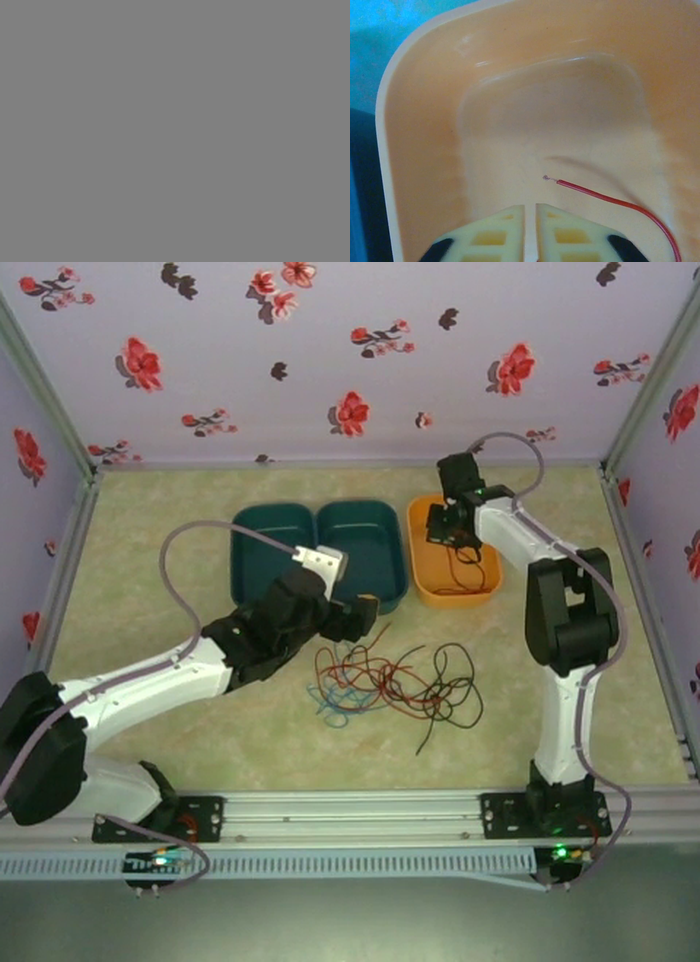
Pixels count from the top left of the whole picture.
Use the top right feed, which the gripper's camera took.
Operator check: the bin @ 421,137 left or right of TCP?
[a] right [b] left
[b]

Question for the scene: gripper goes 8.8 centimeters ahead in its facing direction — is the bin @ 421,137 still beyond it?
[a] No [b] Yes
[a]

